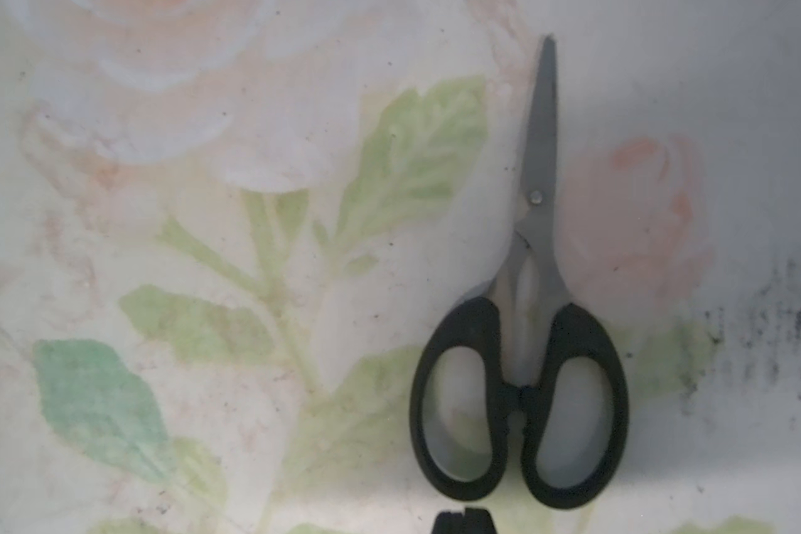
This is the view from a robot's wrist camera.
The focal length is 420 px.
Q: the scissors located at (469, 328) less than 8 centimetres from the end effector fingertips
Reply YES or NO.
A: YES
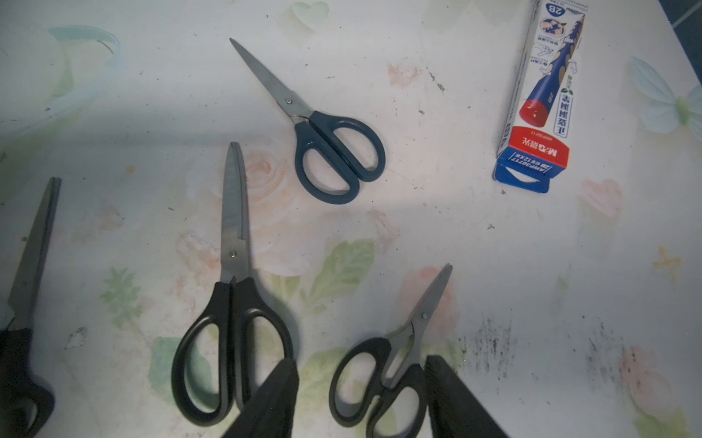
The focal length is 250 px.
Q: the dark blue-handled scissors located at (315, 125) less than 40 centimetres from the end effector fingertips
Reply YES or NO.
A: YES
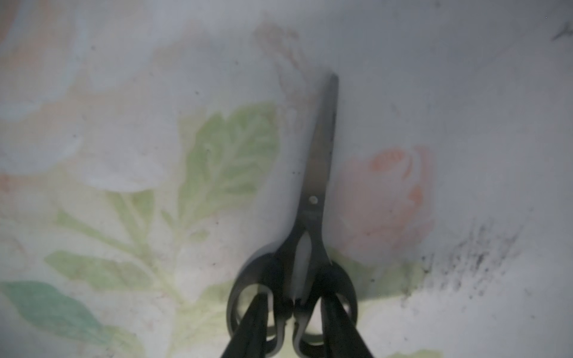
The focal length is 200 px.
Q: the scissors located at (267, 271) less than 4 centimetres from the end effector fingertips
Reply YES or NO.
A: YES
